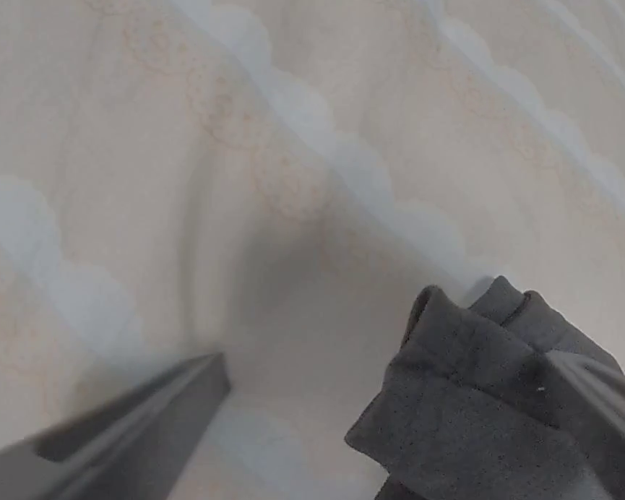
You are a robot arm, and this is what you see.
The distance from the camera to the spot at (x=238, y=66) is 10.3 cm.
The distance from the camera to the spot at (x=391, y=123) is 11.2 cm.
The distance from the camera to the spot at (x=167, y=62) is 9.8 cm.
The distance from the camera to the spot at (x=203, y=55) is 10.1 cm.
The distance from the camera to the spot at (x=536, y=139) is 12.6 cm.
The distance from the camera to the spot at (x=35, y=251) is 8.3 cm.
